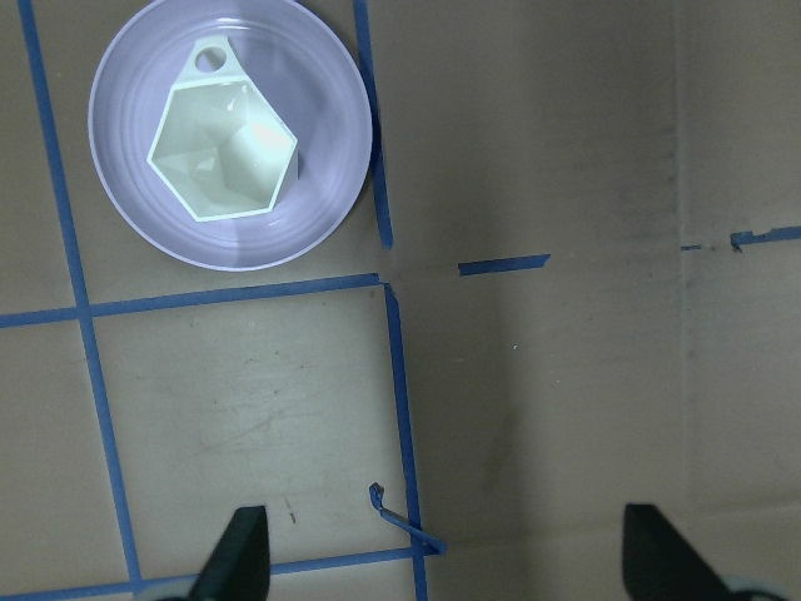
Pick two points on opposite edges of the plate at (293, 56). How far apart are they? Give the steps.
Real size ~ 20.0 cm
Edges: (89, 135), (371, 135)
Size in the image = 371 - 89 = 282 px
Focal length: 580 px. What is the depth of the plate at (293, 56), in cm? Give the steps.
Depth = focal length * real size / size in the image = 580 * 20.0 / 282 = 41.1 cm
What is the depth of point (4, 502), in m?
0.473
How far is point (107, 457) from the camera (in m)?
0.472
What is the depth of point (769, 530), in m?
0.517
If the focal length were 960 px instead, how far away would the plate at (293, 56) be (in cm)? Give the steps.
Depth = focal length * real size / size in the image = 960 * 20.0 / 282 = 68.1 cm
